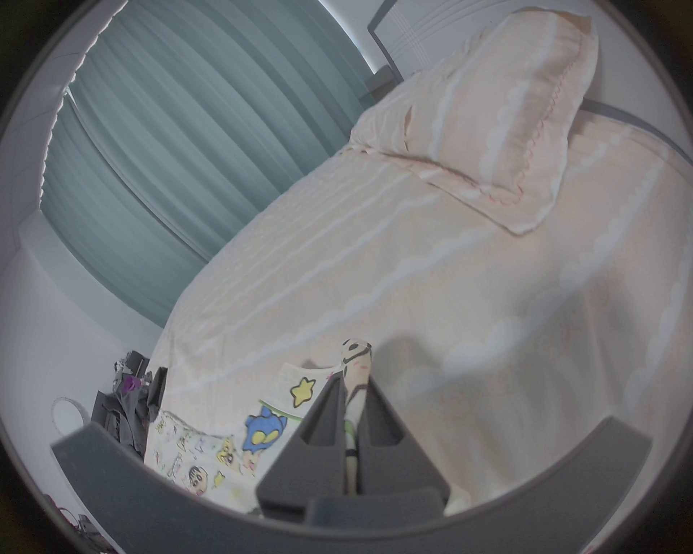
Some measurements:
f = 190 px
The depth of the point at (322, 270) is 8.5 inches.
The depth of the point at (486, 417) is 2.5 inches.
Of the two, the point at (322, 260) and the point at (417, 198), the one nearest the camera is the point at (417, 198).
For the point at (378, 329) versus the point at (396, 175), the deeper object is the point at (396, 175).
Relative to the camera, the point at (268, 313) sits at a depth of 9.0 inches.
